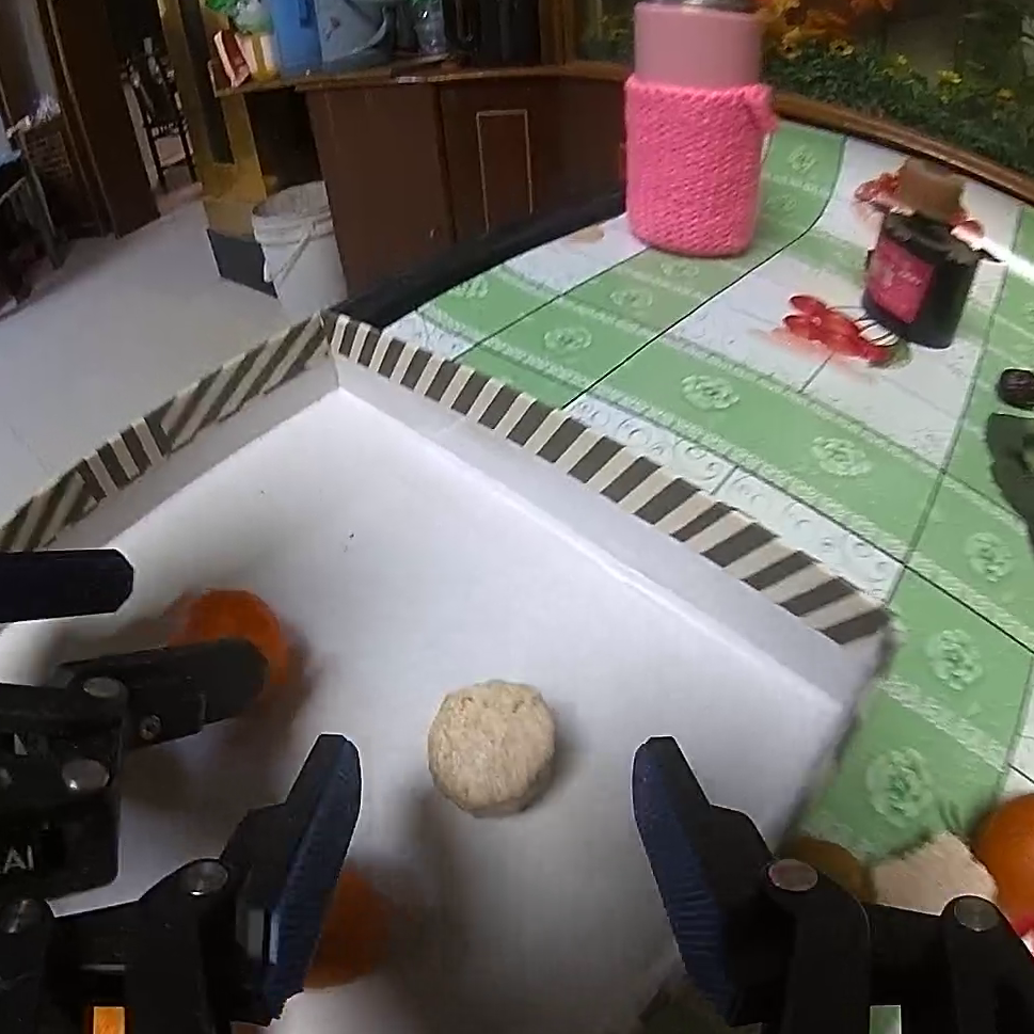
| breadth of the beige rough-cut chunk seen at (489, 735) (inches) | 1.1 |
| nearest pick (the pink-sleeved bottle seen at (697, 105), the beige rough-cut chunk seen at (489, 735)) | beige rough-cut chunk |
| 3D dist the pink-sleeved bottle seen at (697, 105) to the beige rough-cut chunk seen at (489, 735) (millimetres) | 306 |
